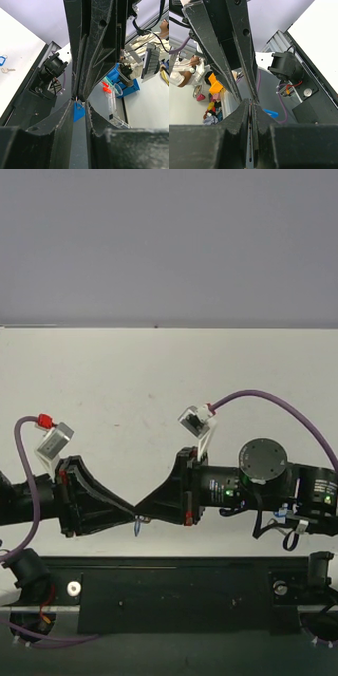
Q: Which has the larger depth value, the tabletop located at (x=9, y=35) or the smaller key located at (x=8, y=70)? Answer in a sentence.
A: Looking at the tabletop located at (x=9, y=35) and the smaller key located at (x=8, y=70), the one further back is the tabletop.
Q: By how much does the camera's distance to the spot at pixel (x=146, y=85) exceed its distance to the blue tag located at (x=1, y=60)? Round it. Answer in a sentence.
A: Taking the blue tag located at (x=1, y=60) as the reference, the spot at pixel (x=146, y=85) is farther away by 217cm.
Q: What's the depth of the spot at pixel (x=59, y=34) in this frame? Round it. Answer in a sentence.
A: The range from the camera to the spot at pixel (x=59, y=34) is 79cm.
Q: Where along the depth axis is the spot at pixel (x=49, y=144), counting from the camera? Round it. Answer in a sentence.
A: The spot at pixel (x=49, y=144) lies at roughly 5cm from the camera.
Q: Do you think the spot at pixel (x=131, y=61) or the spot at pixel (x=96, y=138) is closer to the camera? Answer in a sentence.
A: Of the spot at pixel (x=131, y=61) and the spot at pixel (x=96, y=138), the shallower in depth is the spot at pixel (x=96, y=138).
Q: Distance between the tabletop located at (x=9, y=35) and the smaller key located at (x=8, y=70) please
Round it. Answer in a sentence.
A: The smaller key located at (x=8, y=70) lies at a distance from the tabletop located at (x=9, y=35) of about 20cm.
